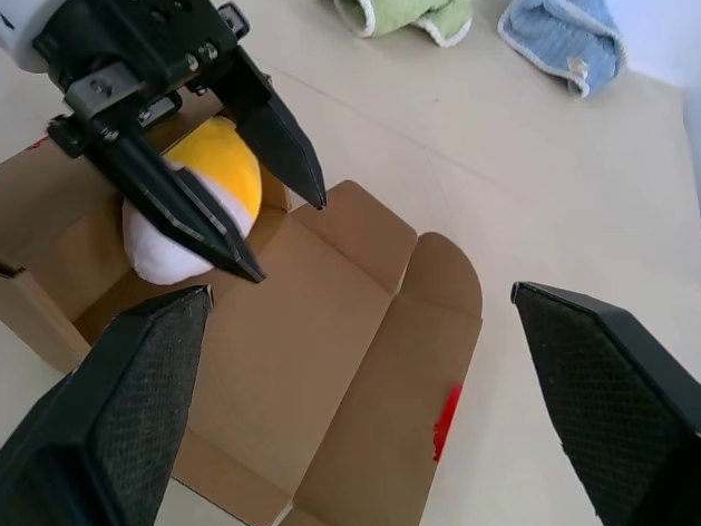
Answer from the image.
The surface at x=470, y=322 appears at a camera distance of 278 millimeters.
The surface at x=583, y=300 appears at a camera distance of 81 millimeters.
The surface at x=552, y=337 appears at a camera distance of 86 millimeters.
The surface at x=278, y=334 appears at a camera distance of 247 millimeters.
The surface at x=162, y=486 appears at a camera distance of 74 millimeters.
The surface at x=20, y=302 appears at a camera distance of 145 millimeters.
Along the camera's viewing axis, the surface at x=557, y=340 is 84 millimeters out.
